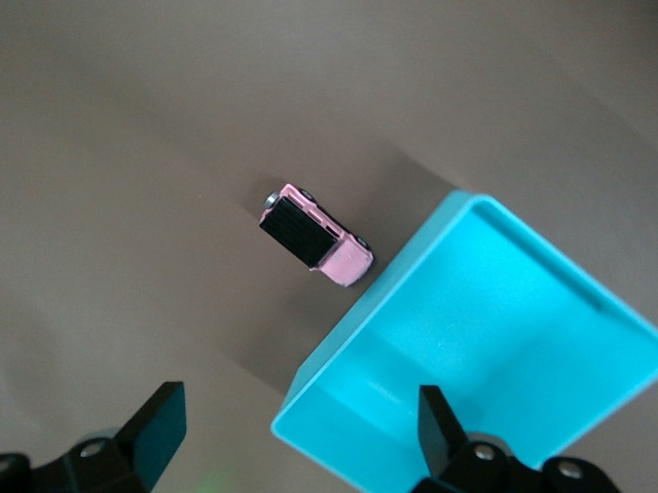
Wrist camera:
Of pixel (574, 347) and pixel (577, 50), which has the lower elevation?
It's pixel (577, 50).

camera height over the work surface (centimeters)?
The camera is at 42.8 cm.

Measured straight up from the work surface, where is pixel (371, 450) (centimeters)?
Its height is 4.3 cm.

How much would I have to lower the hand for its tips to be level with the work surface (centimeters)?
The drop is 29.1 cm.

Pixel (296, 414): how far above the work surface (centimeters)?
Its height is 6.3 cm.

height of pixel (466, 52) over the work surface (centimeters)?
Its height is 0.0 cm.

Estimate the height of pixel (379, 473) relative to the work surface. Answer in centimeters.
It's 6.8 cm up.

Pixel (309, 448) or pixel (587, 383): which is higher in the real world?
Pixel (309, 448) is higher.

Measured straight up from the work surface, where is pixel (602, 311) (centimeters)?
Its height is 1.7 cm.

